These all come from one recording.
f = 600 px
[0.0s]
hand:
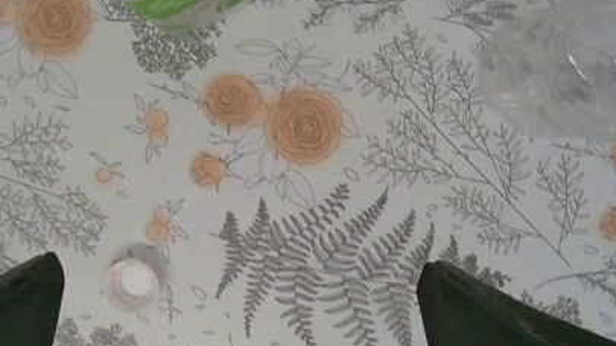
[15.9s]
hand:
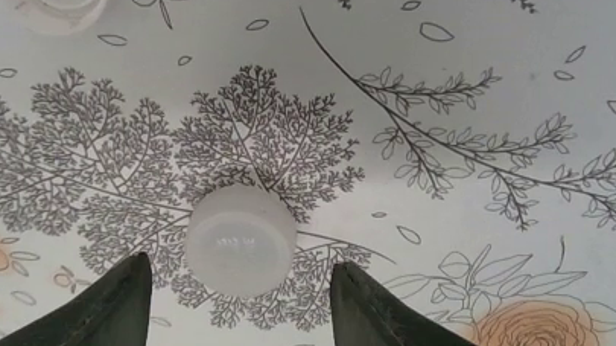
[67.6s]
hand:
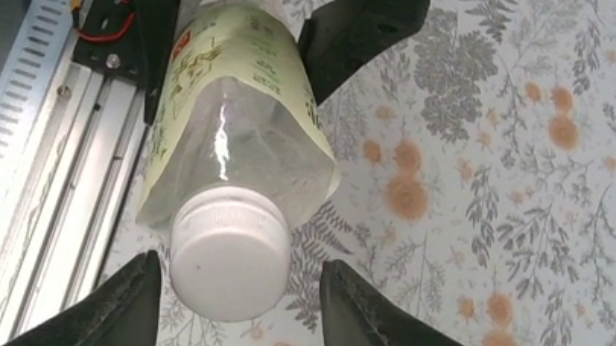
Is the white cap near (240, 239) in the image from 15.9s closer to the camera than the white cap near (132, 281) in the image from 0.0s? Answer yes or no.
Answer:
yes
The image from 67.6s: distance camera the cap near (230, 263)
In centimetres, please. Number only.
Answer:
14.2
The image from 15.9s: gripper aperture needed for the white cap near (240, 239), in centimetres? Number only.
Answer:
3.0
